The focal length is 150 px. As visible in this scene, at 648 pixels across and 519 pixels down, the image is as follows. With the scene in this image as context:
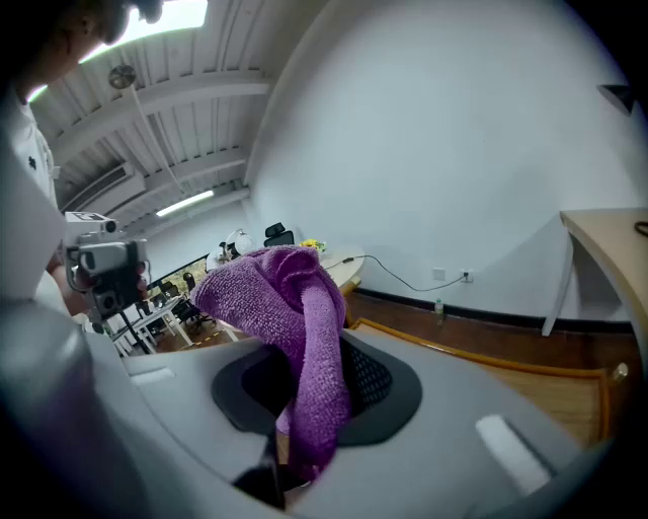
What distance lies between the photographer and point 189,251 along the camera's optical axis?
3160 millimetres

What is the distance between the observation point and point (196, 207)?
115.90 inches

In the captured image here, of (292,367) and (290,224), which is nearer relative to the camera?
(292,367)

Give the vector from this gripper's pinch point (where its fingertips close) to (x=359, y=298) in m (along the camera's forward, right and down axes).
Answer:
(1.505, 0.393, 0.441)

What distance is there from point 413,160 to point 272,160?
6.421 ft

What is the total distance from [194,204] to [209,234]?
862 mm

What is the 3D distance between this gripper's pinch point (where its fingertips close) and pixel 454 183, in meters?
0.983

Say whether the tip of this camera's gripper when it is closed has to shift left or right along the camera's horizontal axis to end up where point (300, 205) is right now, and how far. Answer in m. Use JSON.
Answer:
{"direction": "left", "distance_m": 0.316}

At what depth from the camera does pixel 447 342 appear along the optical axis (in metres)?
0.747

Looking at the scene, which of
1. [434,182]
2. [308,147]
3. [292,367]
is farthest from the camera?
[308,147]

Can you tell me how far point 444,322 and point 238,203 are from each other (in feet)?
15.687

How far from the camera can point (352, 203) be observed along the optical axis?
1.273 metres

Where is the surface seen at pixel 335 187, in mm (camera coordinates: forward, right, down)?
(1336, 99, -618)

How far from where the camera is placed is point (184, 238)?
3.069 metres

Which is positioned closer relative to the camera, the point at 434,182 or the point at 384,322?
the point at 434,182

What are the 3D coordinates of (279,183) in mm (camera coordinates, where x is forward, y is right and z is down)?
(2102, -671, -1043)

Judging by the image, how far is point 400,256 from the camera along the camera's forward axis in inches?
44.32

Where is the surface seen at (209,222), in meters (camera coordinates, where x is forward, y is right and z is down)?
(3.389, -3.048, -0.822)

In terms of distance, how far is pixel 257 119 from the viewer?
5.181 feet

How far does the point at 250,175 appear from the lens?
291.9 centimetres

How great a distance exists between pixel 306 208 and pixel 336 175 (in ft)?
2.229

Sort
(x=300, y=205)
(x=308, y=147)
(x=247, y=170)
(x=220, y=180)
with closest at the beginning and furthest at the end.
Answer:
(x=308, y=147), (x=300, y=205), (x=247, y=170), (x=220, y=180)

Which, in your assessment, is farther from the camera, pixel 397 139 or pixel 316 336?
pixel 397 139

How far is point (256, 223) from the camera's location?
12.619 ft

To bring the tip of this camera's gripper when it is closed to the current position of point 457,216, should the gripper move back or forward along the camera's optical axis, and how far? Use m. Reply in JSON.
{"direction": "forward", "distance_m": 0.584}

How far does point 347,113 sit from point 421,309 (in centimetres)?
166.0

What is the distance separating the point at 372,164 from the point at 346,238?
2.435 ft
